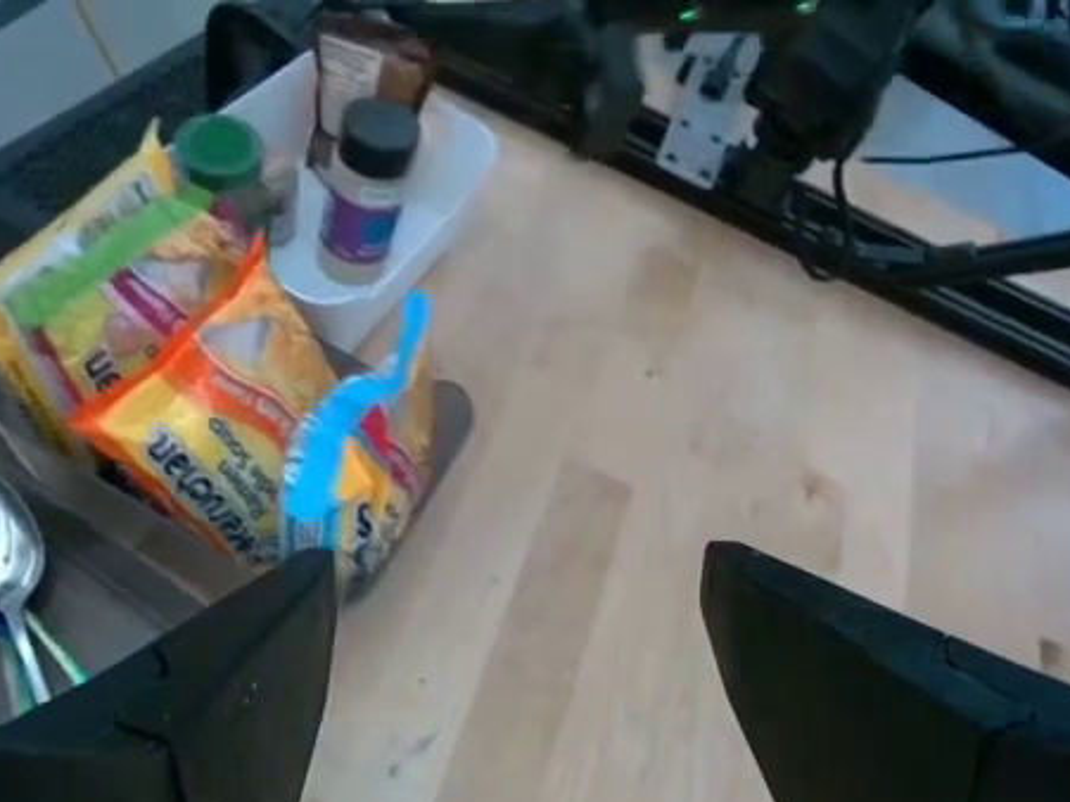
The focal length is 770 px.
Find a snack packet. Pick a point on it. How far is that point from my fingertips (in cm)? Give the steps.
Where the fingertips would meet: at (514, 569), depth ≈ 11.0 cm
Snack packet: at (190, 423), depth ≈ 32.5 cm
Forward = object depth − fingertip depth = 32.5 − 11.0 = 21.5 cm
Right of the fingertips ≈ -11.7 cm
Down from the fingertips ≈ -2.4 cm
Straight-line distance = √(forward² + right² + down²) = √(21.5² + (-11.7)² + (-2.4)²) = 24.6 cm
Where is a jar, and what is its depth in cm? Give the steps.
Position in the image: (380, 126)
Opposite edges: (342, 280), (386, 103)
Size in pixels = √((386 − 342)² + (280 − 103)²) = 182 px
Actual size ≈ 11.0 cm
Distance = focal length × actual size ÷ size in pixels = 770 × 11.0 ÷ 182 = 46.5 cm
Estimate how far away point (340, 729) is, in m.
0.37
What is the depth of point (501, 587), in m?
0.43
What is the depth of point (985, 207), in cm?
73.3
